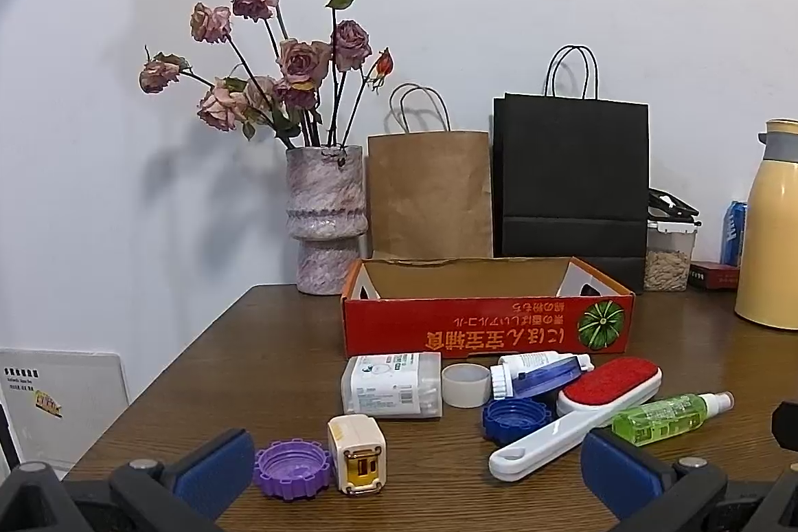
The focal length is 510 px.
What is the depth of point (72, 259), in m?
0.910
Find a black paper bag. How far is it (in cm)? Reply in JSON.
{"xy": [572, 162], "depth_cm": 77.5}
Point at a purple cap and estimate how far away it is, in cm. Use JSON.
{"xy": [290, 469], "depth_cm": 32.3}
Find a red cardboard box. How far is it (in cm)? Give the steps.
Position in the image: (503, 304)
Edge pixels: (343, 309), (633, 305)
Apparent span = sqrt((633 - 343)^2 + (309 - 305)^2) = 290 px
True span: about 32.4 cm
Depth = focal length * true span / apparent span = 510 * 32.4 / 290 = 57.0 cm
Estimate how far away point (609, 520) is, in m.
0.291
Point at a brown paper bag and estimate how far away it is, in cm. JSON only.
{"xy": [427, 181], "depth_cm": 82.6}
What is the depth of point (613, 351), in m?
0.565
